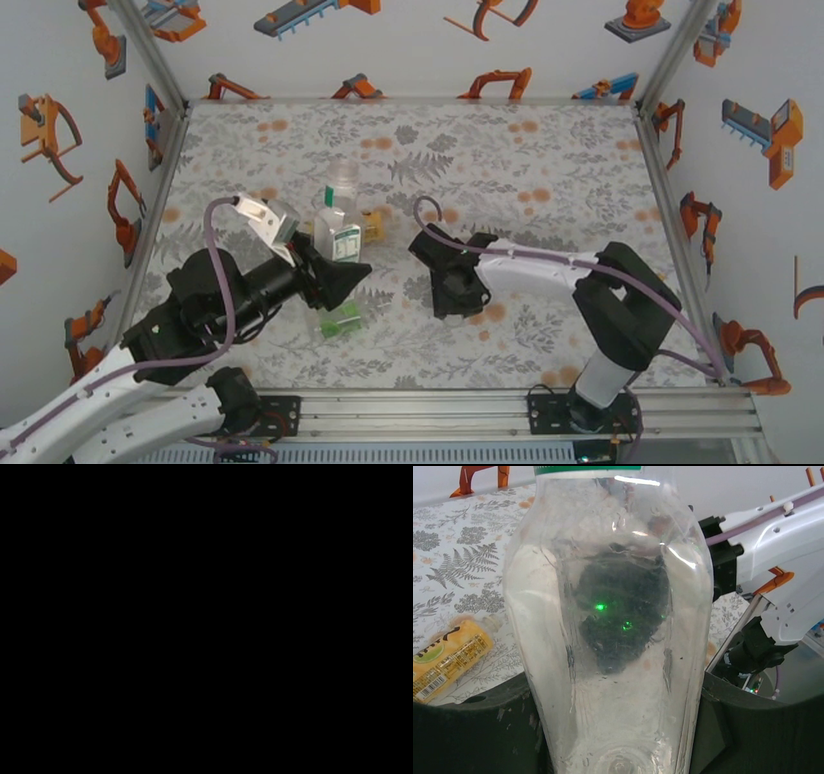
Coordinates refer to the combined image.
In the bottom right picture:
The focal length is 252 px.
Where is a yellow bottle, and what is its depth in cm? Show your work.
Location: (448, 655)
Opposite edges: (439, 638), (465, 671)
Size in the image = sqrt((465 - 439)^2 + (671 - 638)^2) = 42 px
Real size: about 6.0 cm
Depth = focal length * real size / size in the image = 252 * 6.0 / 42 = 36.0 cm
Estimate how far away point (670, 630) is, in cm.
7.4
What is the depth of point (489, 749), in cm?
5.6
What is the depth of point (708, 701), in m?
0.073
